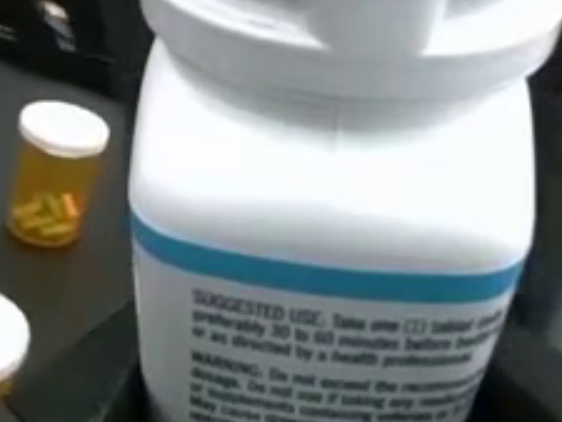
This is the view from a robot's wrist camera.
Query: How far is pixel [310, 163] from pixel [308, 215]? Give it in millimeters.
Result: 4 millimeters
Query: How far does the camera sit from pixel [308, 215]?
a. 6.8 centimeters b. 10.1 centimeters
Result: a. 6.8 centimeters
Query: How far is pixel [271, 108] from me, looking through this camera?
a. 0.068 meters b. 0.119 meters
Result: a. 0.068 meters
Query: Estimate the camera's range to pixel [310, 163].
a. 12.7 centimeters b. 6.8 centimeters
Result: b. 6.8 centimeters
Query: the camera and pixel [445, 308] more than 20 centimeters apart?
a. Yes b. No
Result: b. No
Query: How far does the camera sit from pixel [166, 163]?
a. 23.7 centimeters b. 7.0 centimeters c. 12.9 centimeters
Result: b. 7.0 centimeters
